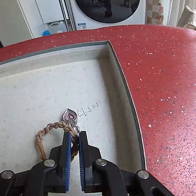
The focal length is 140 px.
Please report the distance between the lens and the silver charm near (70,115). Use cm. A rough figure will do. Tell me briefly.
16 cm or so.
the red table near (189,105) or the spot at (3,94) nearer to camera
Tell me briefly.
Going with the red table near (189,105).
Along the viewing direction, how far away is the spot at (57,156) (cm)? A rough figure will do. Tell me briefly.
Somewhere near 8 cm.
Tell me which of the spot at (2,147) and the spot at (40,51) sits nearer to the lens. Tell me briefly.
The spot at (2,147), by the look of it.
Determine whether the spot at (47,152) is positioned at a distance of less than 7 cm from the camera.
no
